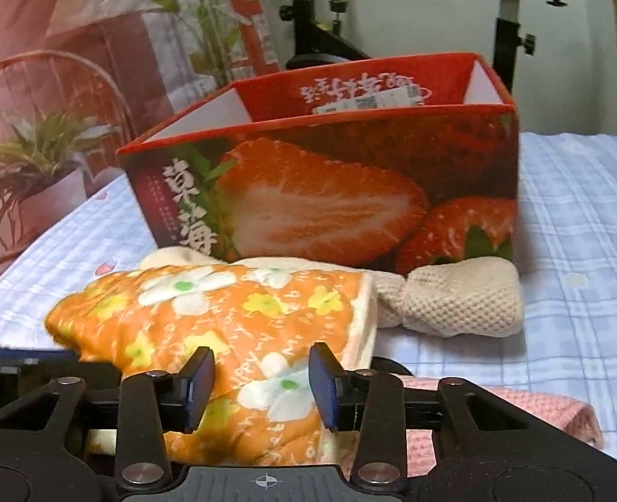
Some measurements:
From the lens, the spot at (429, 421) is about 85 mm away.
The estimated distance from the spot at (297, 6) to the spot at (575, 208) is 1006 mm.
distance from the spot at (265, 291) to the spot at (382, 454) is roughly 120 mm
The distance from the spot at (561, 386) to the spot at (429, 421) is 150 mm.
